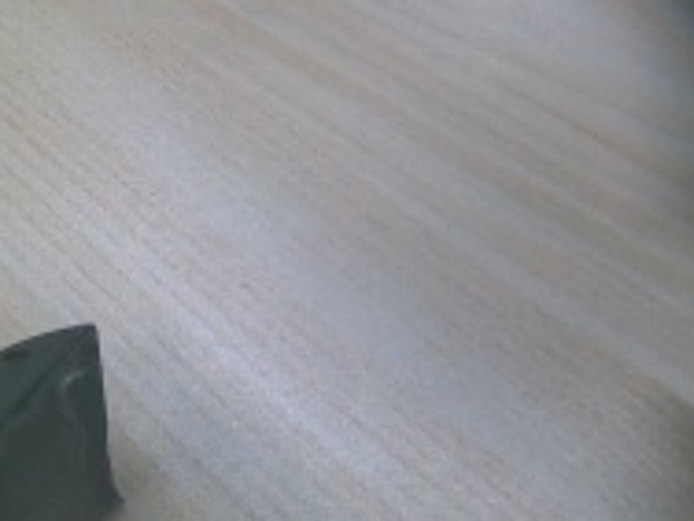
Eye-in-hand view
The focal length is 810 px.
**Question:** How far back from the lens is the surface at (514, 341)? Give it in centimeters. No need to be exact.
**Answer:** 11

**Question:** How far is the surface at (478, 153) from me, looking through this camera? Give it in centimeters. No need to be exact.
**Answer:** 13

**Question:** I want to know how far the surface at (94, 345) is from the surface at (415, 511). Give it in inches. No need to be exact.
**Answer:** 2

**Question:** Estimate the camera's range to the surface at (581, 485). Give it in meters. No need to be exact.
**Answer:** 0.10

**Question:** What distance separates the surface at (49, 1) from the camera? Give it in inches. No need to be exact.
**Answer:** 6

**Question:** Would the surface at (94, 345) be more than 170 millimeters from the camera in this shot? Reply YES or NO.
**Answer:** NO

